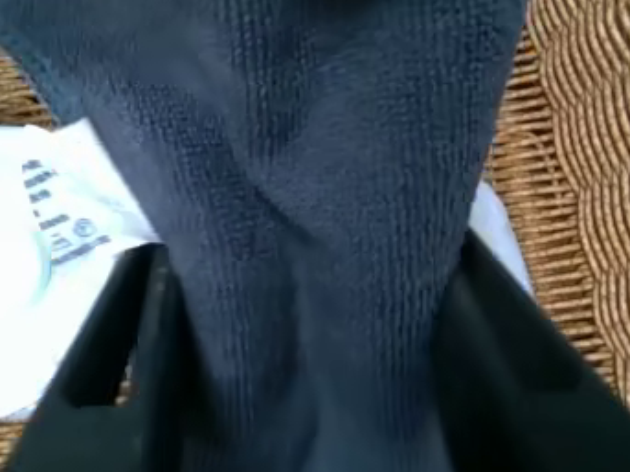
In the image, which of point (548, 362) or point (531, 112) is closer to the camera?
point (548, 362)

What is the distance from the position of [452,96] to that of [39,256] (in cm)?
16.1

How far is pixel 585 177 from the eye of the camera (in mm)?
240

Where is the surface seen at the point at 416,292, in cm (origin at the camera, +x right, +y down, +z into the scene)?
(1.6, 0.9, 9.7)

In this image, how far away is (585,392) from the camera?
80 mm

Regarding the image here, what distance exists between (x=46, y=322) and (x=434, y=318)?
0.471 ft

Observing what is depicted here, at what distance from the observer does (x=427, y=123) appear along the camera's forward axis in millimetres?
87

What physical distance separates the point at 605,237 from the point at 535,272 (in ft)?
0.092

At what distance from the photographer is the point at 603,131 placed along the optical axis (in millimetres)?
228

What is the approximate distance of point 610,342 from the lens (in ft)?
0.771

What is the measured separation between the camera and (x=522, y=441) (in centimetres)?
7.4

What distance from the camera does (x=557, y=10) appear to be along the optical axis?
9.66 inches

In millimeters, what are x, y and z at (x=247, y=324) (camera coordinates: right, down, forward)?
(-12, 15, 100)

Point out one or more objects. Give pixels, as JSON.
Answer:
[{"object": "grey towel", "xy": [294, 184]}]

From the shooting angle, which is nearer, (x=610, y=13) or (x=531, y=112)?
(x=610, y=13)

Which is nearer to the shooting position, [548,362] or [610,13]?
[548,362]

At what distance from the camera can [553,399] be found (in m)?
0.078
